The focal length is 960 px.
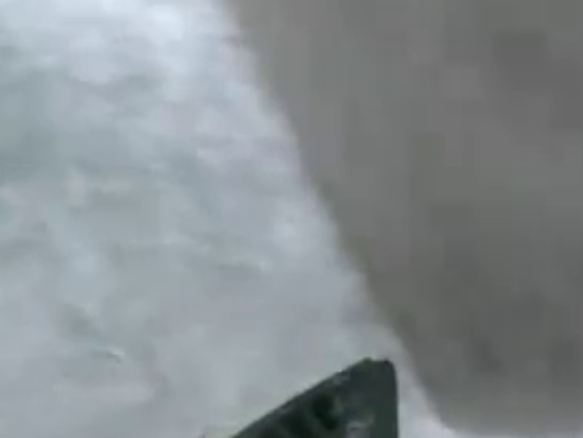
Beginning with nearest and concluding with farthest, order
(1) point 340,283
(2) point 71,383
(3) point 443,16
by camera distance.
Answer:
(3) point 443,16
(1) point 340,283
(2) point 71,383

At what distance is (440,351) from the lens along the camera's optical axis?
165mm

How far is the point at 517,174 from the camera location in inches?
5.70

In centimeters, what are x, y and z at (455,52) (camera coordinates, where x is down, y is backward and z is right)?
(-2.4, -13.7, 2.3)

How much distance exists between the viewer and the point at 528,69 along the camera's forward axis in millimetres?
136

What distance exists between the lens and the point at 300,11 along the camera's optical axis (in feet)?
0.455

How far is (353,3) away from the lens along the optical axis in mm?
137

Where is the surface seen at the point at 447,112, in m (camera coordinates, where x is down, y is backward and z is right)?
(-0.016, -0.142, 0.023)

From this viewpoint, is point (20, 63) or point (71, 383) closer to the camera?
point (20, 63)

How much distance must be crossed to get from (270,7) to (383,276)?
0.156ft

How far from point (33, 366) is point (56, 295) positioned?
17 mm

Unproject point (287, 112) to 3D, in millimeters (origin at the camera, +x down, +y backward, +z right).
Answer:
(-16, -147, -1)

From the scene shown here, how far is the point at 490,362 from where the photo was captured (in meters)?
0.164

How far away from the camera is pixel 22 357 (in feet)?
0.593

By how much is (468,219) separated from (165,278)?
5.2cm

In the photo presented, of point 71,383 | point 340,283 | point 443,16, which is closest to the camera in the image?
point 443,16

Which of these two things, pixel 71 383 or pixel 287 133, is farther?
pixel 71 383

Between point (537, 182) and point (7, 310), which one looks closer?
point (537, 182)

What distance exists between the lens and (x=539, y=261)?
5.97 inches

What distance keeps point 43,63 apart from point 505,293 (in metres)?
0.079

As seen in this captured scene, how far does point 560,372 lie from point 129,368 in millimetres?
76

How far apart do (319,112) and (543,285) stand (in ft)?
0.152

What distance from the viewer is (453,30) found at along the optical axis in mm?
136
